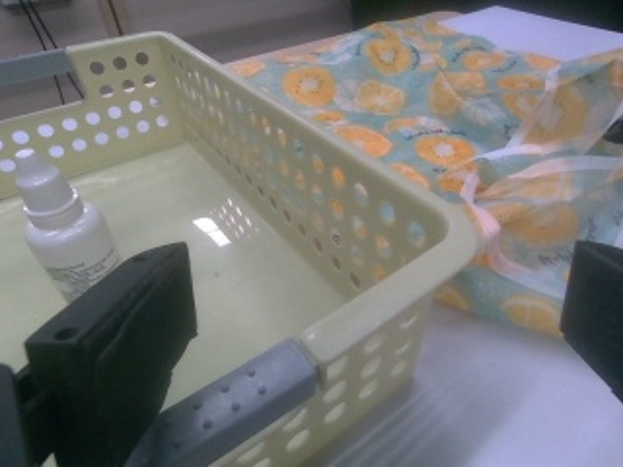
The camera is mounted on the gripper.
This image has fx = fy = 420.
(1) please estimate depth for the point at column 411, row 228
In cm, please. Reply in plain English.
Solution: The range from the camera to the point at column 411, row 228 is 14.6 cm.
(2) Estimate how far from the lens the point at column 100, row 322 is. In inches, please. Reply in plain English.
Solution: The point at column 100, row 322 sits 2.5 in from the camera.
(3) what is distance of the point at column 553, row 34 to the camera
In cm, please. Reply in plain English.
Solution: The camera sees the point at column 553, row 34 at a depth of 50.8 cm.
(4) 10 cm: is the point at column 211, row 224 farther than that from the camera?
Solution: Yes.
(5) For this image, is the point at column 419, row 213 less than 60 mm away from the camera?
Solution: No.
